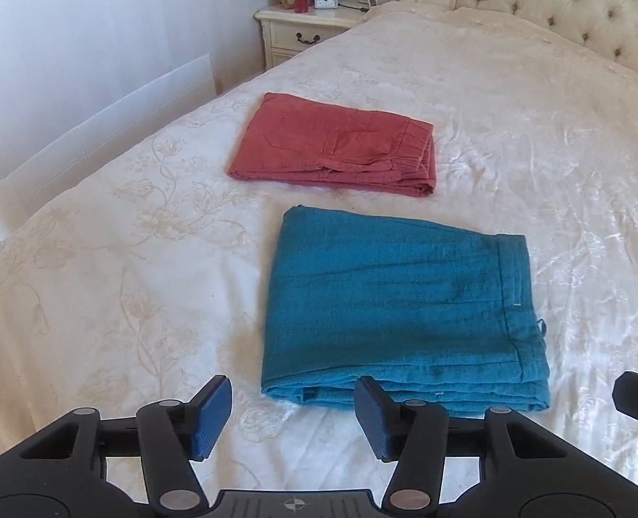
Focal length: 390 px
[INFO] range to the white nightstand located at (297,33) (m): 1.546
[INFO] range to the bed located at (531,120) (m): 0.766
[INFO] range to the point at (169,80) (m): 1.321
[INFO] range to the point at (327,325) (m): 0.385
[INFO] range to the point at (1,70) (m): 0.724
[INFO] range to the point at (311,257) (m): 0.440
